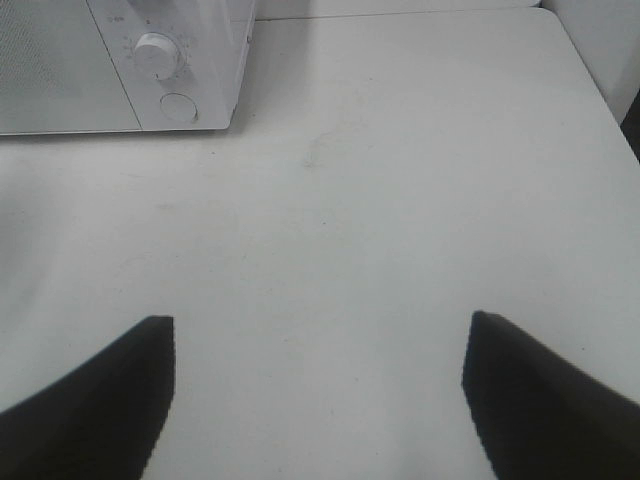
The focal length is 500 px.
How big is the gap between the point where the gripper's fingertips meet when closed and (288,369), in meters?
0.264

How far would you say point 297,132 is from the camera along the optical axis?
1.749 feet

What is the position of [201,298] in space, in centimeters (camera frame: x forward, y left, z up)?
(41.3, 9.8, -6.4)

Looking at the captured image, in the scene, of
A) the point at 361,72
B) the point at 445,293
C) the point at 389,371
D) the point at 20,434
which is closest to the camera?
the point at 20,434

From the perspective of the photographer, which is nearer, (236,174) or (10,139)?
(236,174)

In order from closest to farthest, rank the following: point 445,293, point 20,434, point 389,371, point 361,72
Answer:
point 20,434, point 389,371, point 445,293, point 361,72

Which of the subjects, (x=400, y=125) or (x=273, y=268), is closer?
(x=273, y=268)

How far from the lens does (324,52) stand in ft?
2.039

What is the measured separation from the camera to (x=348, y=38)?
2.096ft

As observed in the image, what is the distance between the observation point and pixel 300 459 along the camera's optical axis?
0.332 meters

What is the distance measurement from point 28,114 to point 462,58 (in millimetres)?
482

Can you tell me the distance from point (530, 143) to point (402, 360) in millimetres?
272

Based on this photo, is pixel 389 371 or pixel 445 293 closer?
pixel 389 371

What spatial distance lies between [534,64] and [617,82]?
0.309 ft

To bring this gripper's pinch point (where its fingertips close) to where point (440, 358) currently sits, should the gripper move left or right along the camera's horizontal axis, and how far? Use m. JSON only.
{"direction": "right", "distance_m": 0.088}

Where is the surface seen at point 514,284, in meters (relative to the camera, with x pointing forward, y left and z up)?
(0.405, -0.156, -0.051)

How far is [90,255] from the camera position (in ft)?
1.465

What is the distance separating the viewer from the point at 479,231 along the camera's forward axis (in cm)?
44.0

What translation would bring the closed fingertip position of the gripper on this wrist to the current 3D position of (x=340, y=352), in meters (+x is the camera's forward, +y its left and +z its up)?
(0.256, -0.015, -0.068)

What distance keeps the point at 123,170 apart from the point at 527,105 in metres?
0.431

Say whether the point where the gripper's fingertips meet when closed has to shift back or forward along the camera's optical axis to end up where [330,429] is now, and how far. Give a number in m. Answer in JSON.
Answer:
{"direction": "forward", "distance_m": 0.222}

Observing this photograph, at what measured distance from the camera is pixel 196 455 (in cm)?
33.8

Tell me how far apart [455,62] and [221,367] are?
440 millimetres

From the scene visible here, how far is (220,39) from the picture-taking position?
48.1cm

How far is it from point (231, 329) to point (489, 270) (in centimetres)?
21.5

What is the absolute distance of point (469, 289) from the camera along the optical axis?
1.326 ft

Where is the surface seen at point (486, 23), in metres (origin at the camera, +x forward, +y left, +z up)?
(0.647, -0.213, 0.253)
